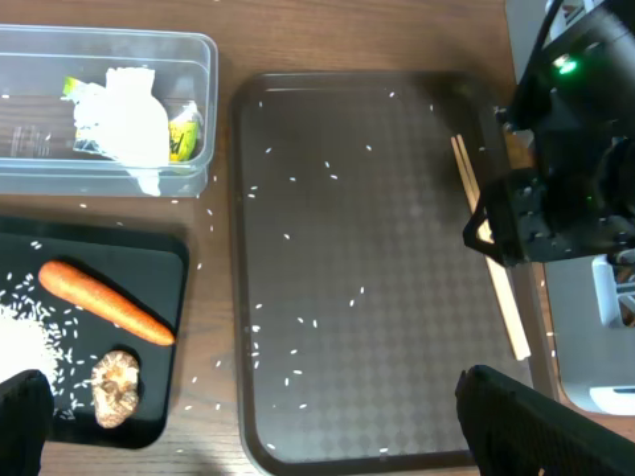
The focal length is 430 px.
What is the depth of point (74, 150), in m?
0.455
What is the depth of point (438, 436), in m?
0.395
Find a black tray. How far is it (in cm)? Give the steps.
Pixel: (351, 213)
Edges: (235, 277), (485, 267)
Apparent span = √((485 − 235)² + (277 − 267)²) = 250 px
Actual span ≈ 25.6 cm
Depth = focal length × actual span ÷ apparent span = 430 × 25.6 ÷ 250 = 44.0 cm
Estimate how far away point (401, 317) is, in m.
0.422
